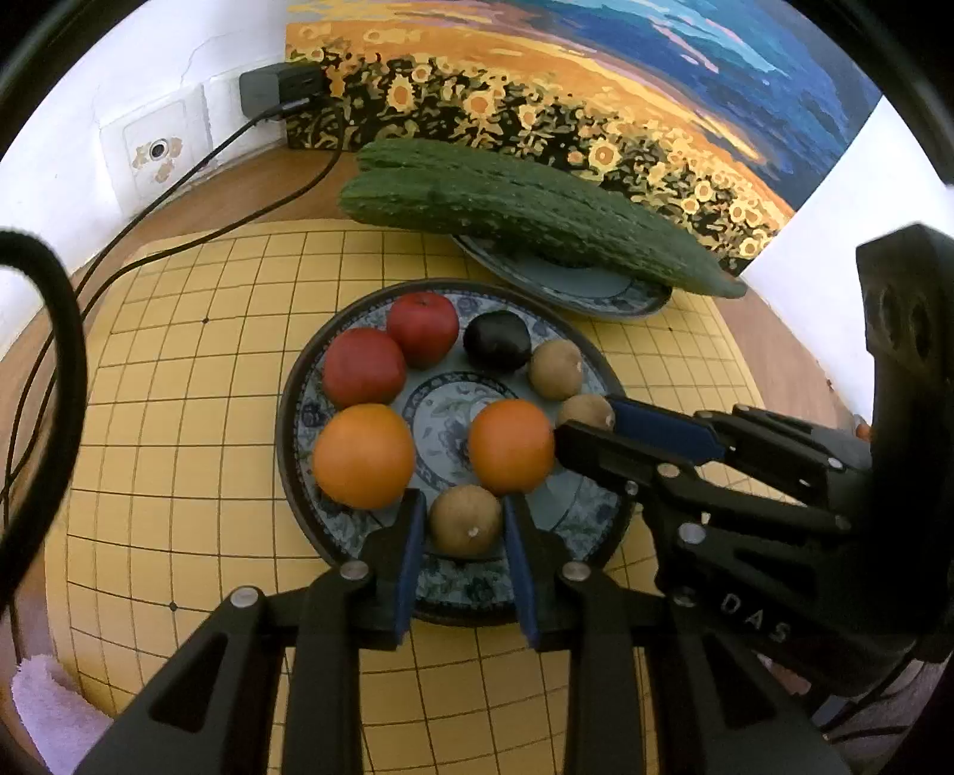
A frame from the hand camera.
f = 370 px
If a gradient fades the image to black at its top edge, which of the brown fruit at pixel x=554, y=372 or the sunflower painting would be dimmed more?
the sunflower painting
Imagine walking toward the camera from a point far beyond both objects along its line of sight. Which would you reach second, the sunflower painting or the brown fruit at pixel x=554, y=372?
the brown fruit
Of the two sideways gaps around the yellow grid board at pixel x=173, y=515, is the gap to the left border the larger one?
no
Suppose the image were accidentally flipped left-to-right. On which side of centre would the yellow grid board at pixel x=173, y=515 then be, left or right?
right
